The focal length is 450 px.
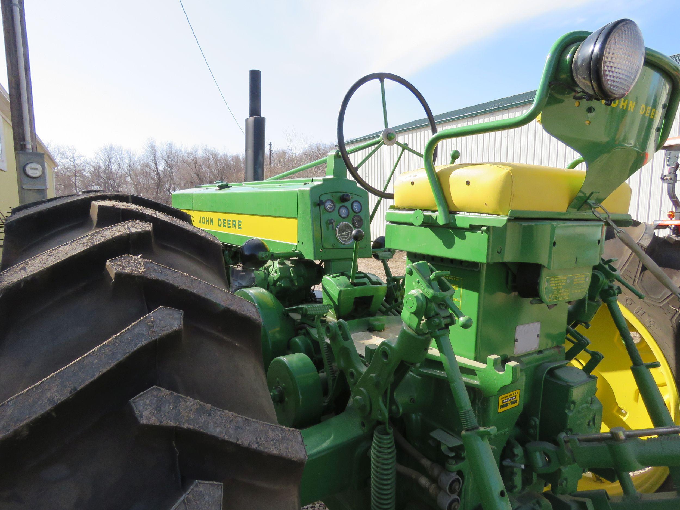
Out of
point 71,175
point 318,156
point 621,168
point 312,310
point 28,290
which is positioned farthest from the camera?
point 71,175

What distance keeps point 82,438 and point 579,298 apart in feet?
5.39

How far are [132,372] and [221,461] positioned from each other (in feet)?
0.70

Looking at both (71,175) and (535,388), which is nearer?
(535,388)

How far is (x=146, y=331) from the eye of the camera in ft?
2.46

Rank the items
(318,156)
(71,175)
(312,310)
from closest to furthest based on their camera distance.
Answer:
(312,310)
(318,156)
(71,175)

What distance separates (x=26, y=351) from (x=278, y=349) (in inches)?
64.6

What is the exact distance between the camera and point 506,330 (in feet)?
5.51

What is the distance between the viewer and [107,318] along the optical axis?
0.85m

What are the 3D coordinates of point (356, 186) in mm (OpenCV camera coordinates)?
(102, -422, 2752)

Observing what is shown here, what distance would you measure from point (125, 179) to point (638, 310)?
34.7m

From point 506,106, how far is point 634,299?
784 centimetres

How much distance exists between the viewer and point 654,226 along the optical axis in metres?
3.25

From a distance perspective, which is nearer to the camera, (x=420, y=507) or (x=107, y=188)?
(x=420, y=507)

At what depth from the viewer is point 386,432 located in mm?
1565

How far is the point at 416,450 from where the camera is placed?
1.66 m

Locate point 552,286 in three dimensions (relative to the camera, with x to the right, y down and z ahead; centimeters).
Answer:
(74, 11, 156)

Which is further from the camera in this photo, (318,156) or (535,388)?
(318,156)

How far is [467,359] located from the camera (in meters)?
1.61

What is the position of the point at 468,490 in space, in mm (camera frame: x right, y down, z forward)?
(460, 842, 1609)

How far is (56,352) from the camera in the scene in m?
0.80

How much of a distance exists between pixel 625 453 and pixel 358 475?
0.92 meters

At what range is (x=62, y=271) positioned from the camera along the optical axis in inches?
34.9
